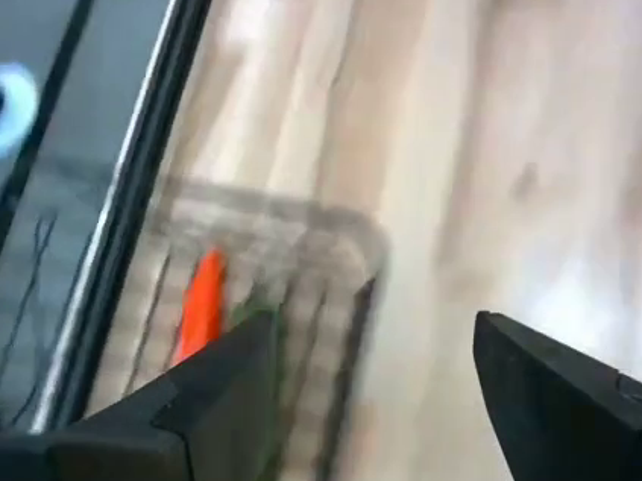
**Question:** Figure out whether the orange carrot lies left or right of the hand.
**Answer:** left

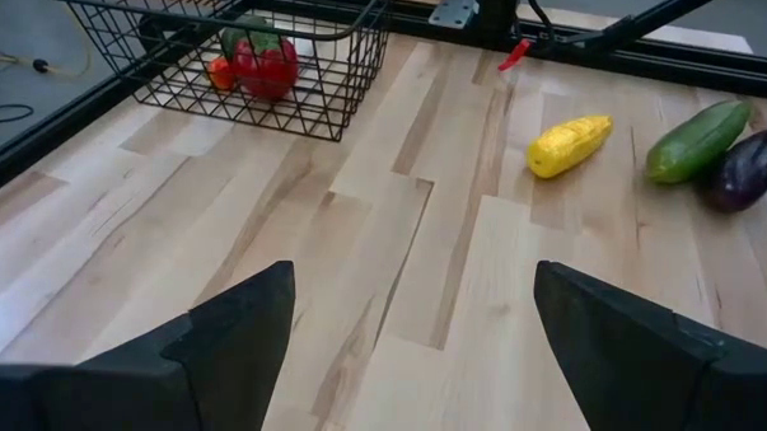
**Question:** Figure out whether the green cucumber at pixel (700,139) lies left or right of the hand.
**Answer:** right

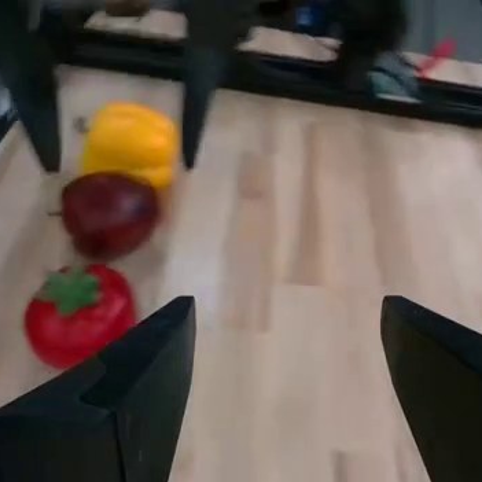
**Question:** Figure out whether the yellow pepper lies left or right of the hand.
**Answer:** left

